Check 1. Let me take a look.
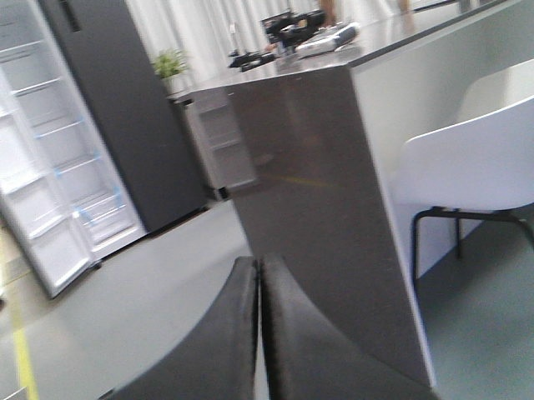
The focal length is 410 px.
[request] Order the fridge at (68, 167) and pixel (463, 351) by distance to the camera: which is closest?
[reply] pixel (463, 351)
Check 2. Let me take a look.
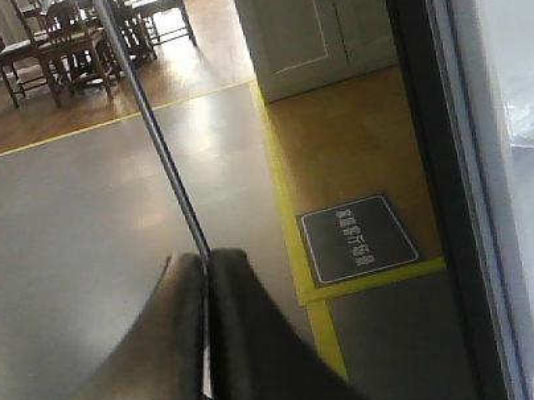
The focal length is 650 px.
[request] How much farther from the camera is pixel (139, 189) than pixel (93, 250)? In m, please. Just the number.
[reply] 0.44
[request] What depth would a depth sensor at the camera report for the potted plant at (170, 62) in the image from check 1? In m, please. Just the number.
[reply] 3.10
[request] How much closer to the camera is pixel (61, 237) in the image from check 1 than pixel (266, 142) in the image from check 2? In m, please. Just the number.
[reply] 0.58
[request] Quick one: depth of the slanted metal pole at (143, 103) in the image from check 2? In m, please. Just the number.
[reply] 1.28
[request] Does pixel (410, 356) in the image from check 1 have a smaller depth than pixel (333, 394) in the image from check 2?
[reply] Nope
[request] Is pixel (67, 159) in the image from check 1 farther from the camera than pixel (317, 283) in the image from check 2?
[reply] Yep
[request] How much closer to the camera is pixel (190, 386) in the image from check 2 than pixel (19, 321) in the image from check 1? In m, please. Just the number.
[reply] 2.24
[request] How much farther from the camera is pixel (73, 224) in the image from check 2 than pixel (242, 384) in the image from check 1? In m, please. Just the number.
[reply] 2.73
